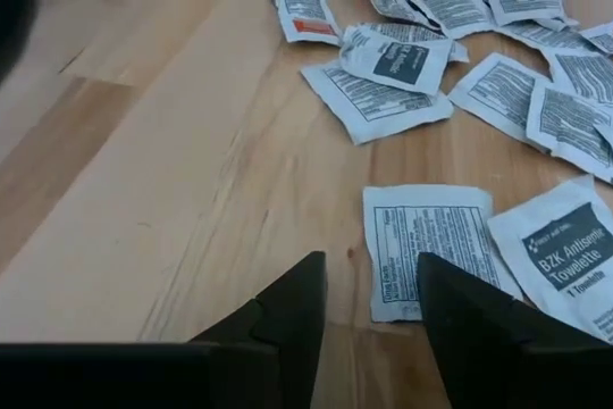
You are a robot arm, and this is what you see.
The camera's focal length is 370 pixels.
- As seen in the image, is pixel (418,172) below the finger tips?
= no
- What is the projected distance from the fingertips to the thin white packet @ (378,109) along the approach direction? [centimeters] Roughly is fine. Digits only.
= 6
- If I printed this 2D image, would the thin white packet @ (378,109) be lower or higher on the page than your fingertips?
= higher
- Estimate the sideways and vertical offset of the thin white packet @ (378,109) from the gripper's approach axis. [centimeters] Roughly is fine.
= right: 1 / up: 4
